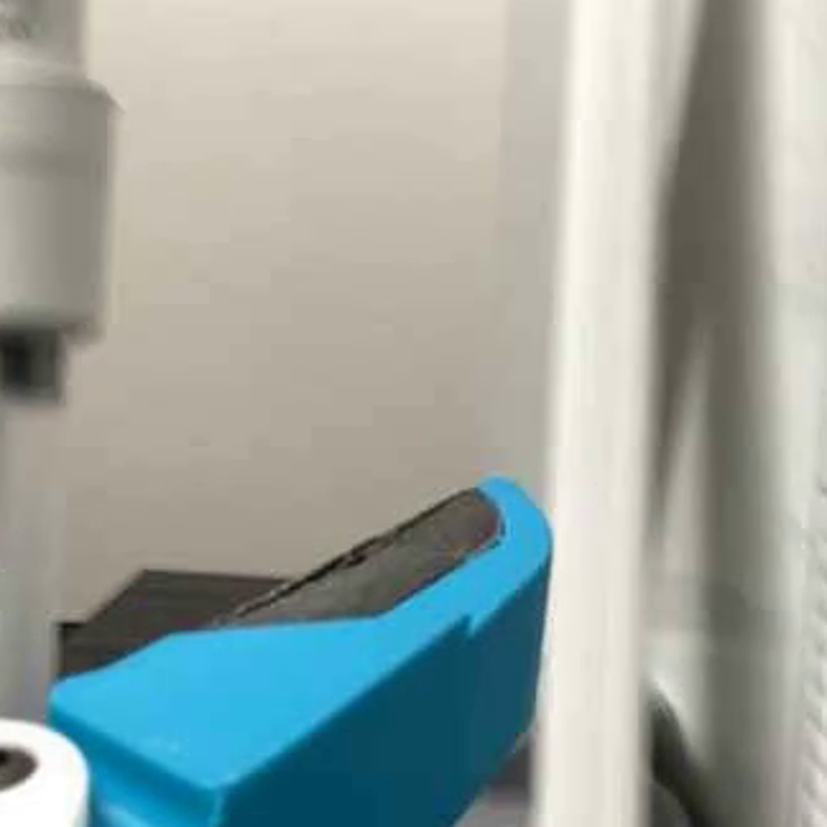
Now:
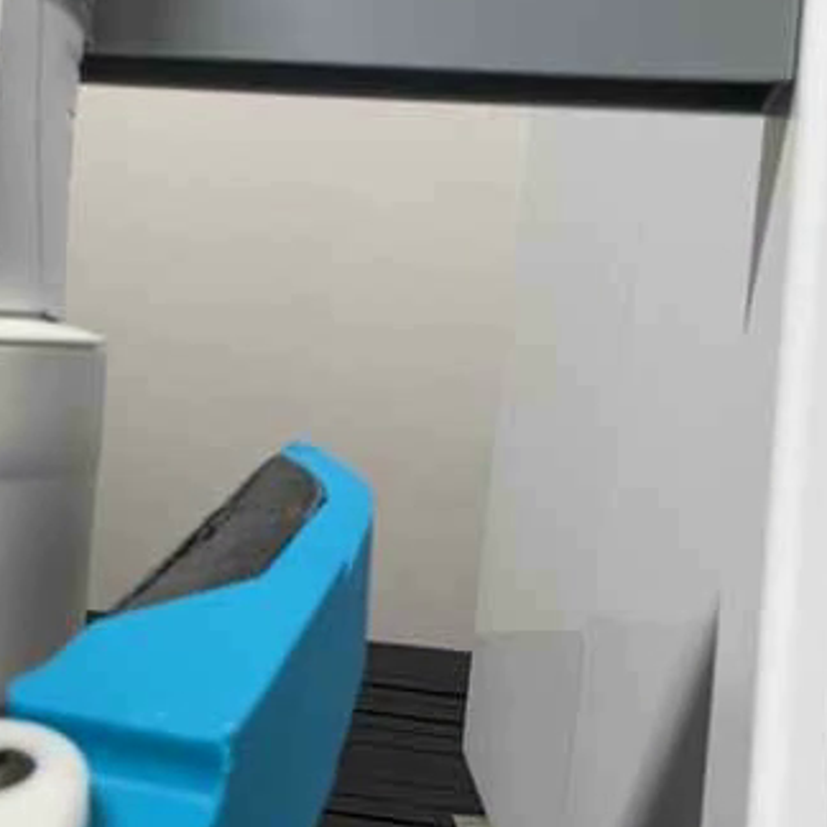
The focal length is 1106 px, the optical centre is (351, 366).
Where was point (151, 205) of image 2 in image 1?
[200, 209]
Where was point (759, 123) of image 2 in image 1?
out of view
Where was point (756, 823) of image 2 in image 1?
[564, 371]
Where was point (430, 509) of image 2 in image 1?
[465, 468]
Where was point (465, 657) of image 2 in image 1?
hidden
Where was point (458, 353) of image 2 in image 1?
[481, 322]
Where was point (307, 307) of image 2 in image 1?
[343, 290]
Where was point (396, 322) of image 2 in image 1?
[424, 298]
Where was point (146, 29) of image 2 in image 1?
out of view
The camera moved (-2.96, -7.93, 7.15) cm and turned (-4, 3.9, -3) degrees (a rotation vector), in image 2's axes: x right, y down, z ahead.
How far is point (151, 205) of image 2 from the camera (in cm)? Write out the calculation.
Same point in image 1: (200, 209)
Lens distortion: small
Without the rotation = (200, 209) rotated by (4, -3.9, 3) degrees = (131, 117)
Parallax in y = 117 - 205 = -88 px
Pixels from centre = 117 - 366 = -249 px
Depth = (focal length * move down - pixels from centre * move ahead) / parallax = (1106 * (-7.93) - (-249) * 7.15) / (-88) = (-8770.58 - (-1780.35)) / (-88) = -6990.23 / (-88) = 79.4 cm
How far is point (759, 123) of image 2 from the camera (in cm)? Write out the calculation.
Same point in image 1: out of view, so can't triangulate
Depth ≈ 19.4 cm
